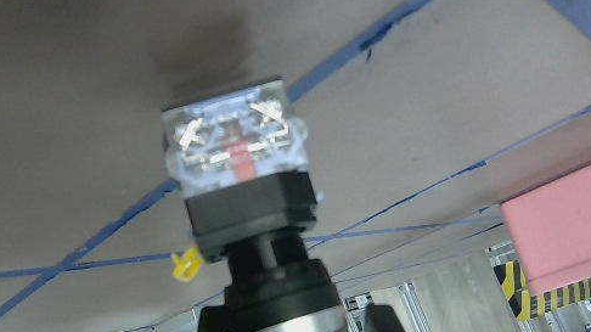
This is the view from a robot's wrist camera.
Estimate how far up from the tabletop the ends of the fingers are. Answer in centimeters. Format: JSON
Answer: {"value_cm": 7.1}
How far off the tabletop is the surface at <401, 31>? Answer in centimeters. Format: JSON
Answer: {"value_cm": 0.0}
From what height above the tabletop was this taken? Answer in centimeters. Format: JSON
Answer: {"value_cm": 7.8}
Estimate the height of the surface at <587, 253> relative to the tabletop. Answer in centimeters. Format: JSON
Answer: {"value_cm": 8.1}
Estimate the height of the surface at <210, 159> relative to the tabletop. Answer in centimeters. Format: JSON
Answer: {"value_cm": 2.7}
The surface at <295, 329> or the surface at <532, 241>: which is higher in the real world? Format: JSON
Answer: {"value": "surface at <295, 329>"}
